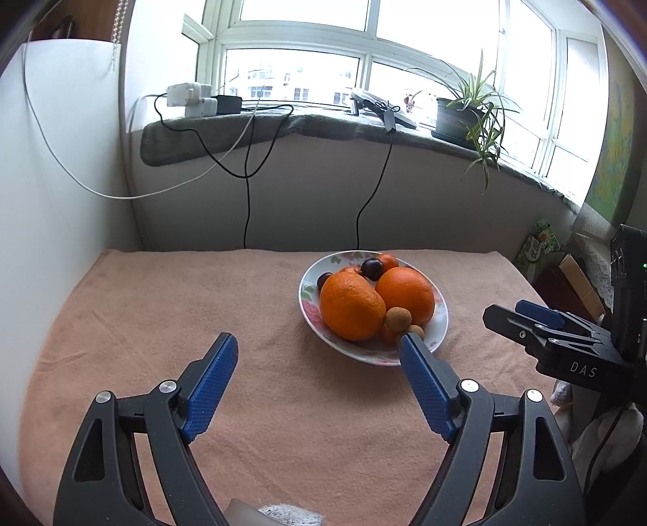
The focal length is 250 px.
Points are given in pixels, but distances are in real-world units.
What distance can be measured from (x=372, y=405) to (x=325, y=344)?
83mm

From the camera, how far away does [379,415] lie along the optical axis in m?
0.195

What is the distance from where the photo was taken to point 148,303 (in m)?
0.262

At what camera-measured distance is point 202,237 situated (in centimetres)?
48.9

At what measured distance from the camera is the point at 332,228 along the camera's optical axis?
0.525 metres

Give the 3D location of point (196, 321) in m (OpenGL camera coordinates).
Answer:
(-0.141, -0.060, -0.257)

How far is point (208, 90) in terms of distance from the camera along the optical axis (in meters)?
0.359

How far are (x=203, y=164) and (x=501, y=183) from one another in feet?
2.396

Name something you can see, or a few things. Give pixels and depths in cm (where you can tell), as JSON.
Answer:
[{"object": "potted plant", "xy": [464, 113]}, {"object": "pink cloth", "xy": [201, 307], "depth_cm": 27.4}, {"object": "floral white plate", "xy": [438, 323], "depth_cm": 26.1}]

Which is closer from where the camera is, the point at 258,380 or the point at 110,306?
the point at 258,380

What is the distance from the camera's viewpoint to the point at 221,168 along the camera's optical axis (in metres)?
0.410

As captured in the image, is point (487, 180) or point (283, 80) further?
point (283, 80)

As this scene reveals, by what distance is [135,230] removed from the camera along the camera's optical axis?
44.2 centimetres

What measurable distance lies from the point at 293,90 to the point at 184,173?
35.01 inches

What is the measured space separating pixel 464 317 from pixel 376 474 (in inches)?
9.62

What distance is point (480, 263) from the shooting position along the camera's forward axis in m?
0.424

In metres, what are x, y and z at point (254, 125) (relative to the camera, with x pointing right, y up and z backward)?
(-0.115, 0.254, -0.377)

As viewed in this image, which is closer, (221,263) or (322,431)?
(322,431)
